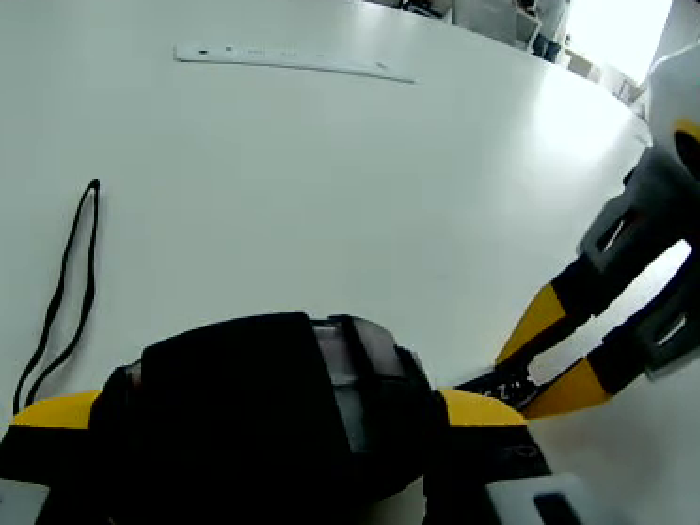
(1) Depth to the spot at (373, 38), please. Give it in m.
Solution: About 0.595m.
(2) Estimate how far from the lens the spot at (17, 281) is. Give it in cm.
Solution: About 13.7cm.
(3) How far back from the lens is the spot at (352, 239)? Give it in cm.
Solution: About 22.7cm.
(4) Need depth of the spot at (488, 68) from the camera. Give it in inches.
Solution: About 27.7in.
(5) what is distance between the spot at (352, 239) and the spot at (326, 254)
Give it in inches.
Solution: About 0.9in.
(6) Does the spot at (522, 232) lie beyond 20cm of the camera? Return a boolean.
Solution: True
